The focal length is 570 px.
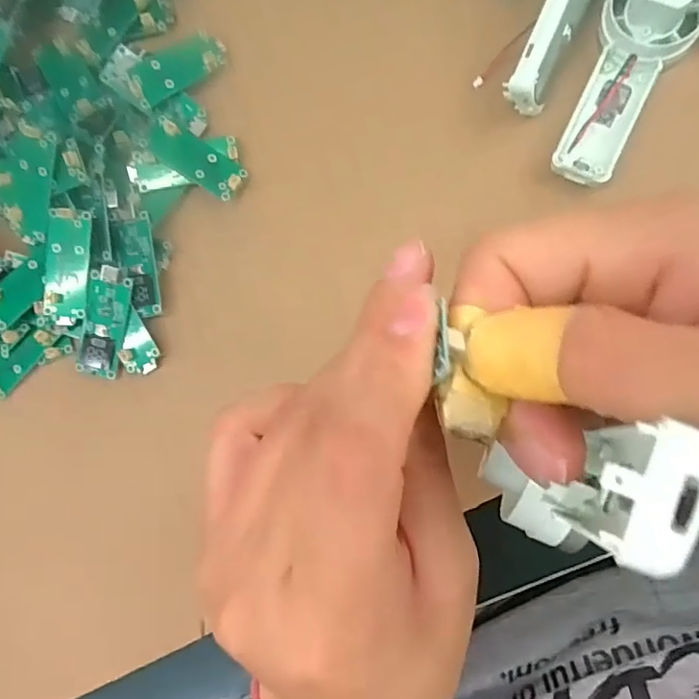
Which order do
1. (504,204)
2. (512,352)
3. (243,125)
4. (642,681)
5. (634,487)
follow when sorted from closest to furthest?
(634,487) < (512,352) < (642,681) < (504,204) < (243,125)

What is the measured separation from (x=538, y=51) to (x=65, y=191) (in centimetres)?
21.0

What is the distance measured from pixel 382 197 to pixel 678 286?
16.7cm

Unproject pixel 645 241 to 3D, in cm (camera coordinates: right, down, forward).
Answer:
(5.9, -2.1, 11.2)

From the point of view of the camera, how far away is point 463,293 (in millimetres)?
127

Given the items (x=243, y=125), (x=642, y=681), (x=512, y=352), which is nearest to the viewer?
(x=512, y=352)

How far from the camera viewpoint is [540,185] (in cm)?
24.4

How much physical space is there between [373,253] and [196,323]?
3.43 inches

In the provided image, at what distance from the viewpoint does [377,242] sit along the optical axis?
10.02 inches

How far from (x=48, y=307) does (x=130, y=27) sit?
0.141m

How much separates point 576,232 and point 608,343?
0.028 m

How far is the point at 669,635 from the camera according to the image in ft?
0.781

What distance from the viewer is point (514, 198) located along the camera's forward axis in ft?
0.801

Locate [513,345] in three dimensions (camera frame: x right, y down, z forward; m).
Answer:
(0.033, -0.001, 0.114)

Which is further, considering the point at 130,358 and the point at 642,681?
the point at 130,358

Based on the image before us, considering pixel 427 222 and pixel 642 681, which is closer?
pixel 642 681

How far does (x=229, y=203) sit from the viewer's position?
26.3 cm

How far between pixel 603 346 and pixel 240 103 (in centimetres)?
22.9

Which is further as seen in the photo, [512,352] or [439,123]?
[439,123]

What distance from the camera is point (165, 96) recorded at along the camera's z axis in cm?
26.3

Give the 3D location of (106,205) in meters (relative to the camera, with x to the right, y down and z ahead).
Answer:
(-0.110, -0.065, 0.255)

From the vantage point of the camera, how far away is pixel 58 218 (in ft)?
0.820

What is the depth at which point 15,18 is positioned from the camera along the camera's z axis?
273 millimetres
